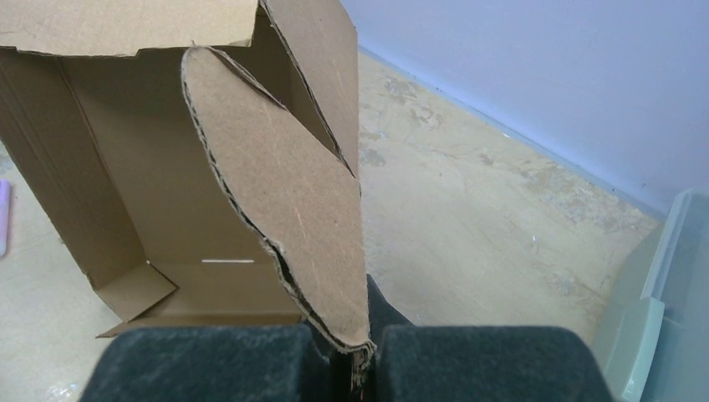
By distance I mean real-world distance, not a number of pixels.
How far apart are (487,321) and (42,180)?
439mm

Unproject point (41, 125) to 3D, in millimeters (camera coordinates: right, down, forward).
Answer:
(-255, -64, 286)

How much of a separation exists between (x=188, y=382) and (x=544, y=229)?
500 mm

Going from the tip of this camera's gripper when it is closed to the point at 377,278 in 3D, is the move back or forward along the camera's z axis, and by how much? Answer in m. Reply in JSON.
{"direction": "forward", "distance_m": 0.267}

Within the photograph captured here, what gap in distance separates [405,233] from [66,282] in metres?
0.391

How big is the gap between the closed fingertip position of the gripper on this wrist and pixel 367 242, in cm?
29.7

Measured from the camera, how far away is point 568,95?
0.508 m

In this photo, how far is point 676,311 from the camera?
27.7cm

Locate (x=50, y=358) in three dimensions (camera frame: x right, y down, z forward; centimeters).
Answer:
(-30.7, 15.0, 35.4)

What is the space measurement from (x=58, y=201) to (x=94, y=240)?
2.21 inches

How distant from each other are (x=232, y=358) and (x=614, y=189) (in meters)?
0.620

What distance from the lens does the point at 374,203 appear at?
478 millimetres

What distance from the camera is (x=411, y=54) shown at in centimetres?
65.2

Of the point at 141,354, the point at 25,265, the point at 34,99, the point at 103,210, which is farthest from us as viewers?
the point at 25,265

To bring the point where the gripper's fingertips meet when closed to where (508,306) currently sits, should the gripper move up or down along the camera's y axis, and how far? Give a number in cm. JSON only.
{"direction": "down", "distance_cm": 8.5}

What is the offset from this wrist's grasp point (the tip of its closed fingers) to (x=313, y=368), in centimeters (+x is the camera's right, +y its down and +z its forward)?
(-0.4, -0.7, -10.6)

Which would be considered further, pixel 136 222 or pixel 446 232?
pixel 446 232

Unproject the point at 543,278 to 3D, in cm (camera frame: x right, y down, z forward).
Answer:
(21.4, 8.5, 42.3)

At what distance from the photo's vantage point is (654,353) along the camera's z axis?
9.62 inches

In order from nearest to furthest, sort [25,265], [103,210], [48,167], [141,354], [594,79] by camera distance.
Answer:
1. [141,354]
2. [48,167]
3. [103,210]
4. [25,265]
5. [594,79]

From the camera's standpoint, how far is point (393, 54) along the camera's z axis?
26.49 inches

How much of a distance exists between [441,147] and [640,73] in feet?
0.838

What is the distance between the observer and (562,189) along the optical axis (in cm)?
50.3

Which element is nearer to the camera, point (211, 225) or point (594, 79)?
point (211, 225)

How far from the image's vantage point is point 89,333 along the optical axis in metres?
0.369

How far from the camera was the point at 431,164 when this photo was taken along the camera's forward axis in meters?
0.522

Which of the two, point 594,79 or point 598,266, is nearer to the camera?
point 598,266
